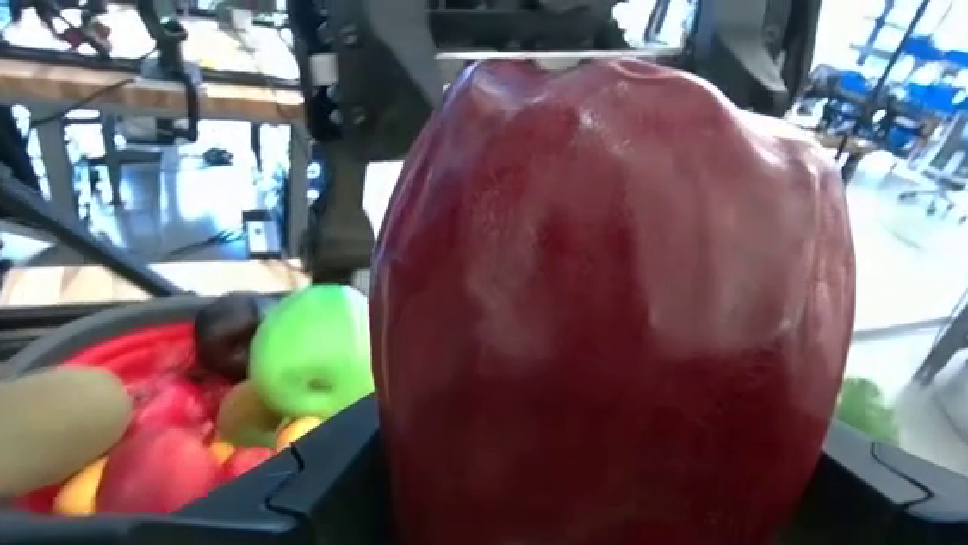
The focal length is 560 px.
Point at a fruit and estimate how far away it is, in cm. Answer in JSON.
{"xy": [612, 304], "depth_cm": 6.0}
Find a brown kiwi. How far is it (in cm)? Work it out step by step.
Location: (52, 416)
Endpoints: (32, 375), (61, 480)
Size in the image = sqrt((61 - 32)^2 + (480 - 375)^2) = 109 px
Actual size: about 5.0 cm
Distance = focal length * actual size / size in the image = 560 * 5.0 / 109 = 25.7 cm
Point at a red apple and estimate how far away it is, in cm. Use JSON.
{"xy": [164, 466], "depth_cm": 22.8}
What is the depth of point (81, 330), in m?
0.34
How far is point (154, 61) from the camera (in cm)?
145.0
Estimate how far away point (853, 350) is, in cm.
288.4
